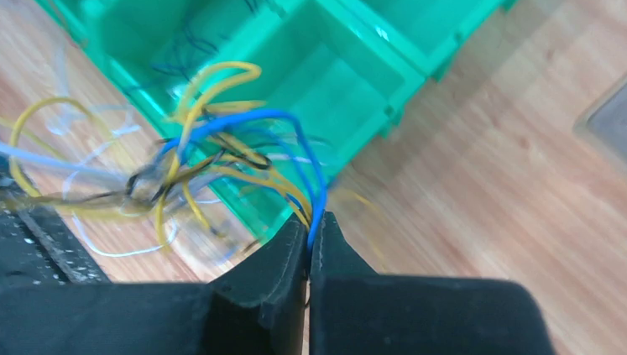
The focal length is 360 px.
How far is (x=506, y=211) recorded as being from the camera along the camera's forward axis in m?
0.306

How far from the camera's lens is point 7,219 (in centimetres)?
38.0

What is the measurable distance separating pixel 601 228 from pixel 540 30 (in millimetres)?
181

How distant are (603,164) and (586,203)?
0.121 feet

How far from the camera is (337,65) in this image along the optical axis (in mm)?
340

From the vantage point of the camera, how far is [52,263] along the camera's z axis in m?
0.371

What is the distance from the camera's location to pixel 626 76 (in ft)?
0.987

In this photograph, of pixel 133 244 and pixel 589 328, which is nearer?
pixel 589 328

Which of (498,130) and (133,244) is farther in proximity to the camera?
(133,244)

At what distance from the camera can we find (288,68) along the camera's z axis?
333mm

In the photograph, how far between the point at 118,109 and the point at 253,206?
0.192 meters

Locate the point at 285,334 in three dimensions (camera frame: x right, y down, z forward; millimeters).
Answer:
(-6, 34, 78)

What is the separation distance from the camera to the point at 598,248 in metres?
0.292

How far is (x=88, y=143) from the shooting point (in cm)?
37.5

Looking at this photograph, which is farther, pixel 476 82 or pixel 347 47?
pixel 476 82

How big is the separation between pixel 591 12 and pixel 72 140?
515mm

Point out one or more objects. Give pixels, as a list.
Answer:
- blue cable [311,159]

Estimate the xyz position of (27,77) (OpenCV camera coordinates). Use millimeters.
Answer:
(-310, -108, 395)
